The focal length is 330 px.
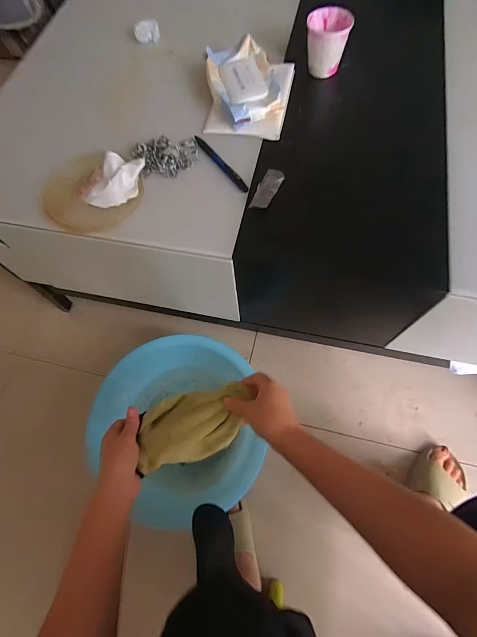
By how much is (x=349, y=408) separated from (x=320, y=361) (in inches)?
4.96

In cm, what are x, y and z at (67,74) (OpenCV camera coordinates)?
(-31.0, -44.3, 60.1)

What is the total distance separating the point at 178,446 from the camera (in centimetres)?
47.3

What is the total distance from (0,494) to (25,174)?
0.956 metres

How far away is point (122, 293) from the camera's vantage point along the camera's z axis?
0.671m

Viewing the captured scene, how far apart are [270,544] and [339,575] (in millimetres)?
147

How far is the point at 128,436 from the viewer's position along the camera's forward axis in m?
0.439

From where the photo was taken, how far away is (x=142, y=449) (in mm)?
462

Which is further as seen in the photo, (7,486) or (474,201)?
(7,486)

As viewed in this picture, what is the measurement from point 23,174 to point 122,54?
0.295 metres

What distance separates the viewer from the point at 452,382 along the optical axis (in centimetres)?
77.7

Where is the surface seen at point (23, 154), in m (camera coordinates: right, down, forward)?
(-0.370, -0.282, 0.569)

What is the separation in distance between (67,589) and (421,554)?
31.3cm

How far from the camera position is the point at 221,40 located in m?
0.613

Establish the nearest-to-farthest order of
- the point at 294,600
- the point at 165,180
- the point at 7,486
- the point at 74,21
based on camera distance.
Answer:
the point at 165,180
the point at 74,21
the point at 294,600
the point at 7,486

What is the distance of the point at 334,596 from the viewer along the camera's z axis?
0.656 metres

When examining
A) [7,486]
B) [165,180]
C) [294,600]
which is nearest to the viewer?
[165,180]

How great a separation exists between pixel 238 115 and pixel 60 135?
332 mm

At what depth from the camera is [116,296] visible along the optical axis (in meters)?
0.679

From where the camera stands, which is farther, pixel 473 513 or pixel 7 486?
pixel 7 486

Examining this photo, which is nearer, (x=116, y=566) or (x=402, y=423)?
(x=116, y=566)

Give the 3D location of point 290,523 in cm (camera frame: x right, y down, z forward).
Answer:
(11.6, 45.0, 72.8)

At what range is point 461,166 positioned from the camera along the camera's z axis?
2.532 feet
